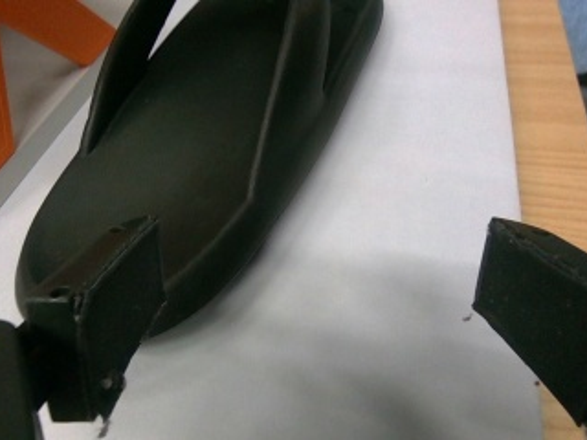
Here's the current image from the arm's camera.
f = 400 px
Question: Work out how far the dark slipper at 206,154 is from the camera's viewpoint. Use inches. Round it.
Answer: 7 inches.

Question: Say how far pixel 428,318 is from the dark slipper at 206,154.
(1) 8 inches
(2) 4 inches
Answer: 2

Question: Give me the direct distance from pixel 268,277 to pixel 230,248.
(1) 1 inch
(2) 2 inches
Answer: 1

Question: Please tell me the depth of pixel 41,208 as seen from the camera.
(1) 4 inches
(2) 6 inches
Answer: 2

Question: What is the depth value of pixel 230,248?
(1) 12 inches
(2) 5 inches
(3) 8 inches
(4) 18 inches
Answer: 2

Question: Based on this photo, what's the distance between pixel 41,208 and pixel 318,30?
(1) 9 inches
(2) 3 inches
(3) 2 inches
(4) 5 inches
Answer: 4

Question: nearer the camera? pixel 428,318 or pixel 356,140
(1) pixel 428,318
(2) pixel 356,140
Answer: 1

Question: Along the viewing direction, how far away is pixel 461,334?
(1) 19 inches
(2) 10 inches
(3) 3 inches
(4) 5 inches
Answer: 4

